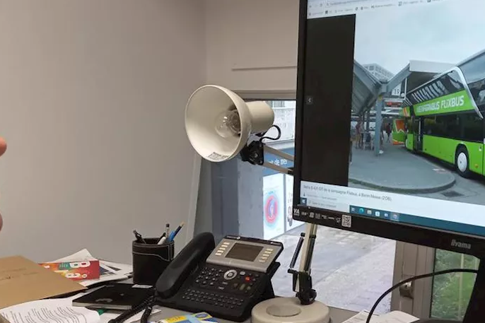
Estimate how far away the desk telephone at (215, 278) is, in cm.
141.2
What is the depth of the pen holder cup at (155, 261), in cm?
154.3
